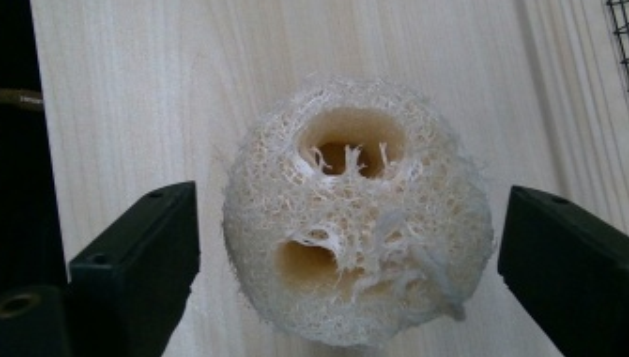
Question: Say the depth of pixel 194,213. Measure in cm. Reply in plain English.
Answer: The depth of pixel 194,213 is 9 cm.

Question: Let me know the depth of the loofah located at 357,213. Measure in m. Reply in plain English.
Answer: From the viewpoint of this photo, the loofah located at 357,213 is 0.09 m away.

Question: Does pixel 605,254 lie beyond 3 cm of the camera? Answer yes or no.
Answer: Yes.

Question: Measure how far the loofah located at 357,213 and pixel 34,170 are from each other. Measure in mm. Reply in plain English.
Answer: Measured point to point, the loofah located at 357,213 and pixel 34,170 are 269 mm apart.

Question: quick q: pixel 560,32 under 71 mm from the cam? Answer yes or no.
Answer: No.

